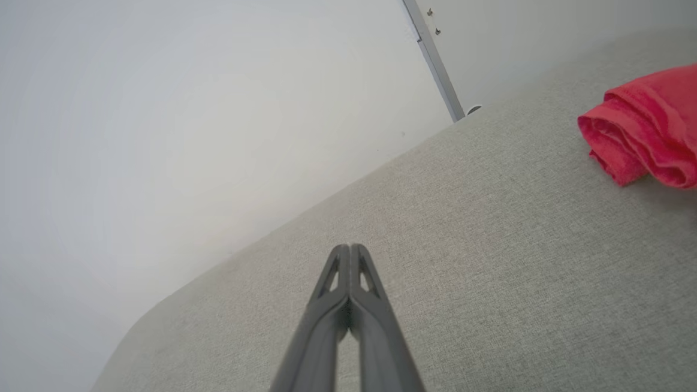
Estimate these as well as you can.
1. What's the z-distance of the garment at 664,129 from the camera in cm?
The estimated depth of the garment at 664,129 from the camera is 18.1 cm.
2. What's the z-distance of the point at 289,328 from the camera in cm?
The estimated depth of the point at 289,328 from the camera is 28.6 cm.
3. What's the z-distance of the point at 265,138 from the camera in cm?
The estimated depth of the point at 265,138 from the camera is 63.6 cm.
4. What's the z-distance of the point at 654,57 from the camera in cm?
The estimated depth of the point at 654,57 from the camera is 29.9 cm.
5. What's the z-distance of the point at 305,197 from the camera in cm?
The estimated depth of the point at 305,197 from the camera is 69.0 cm.
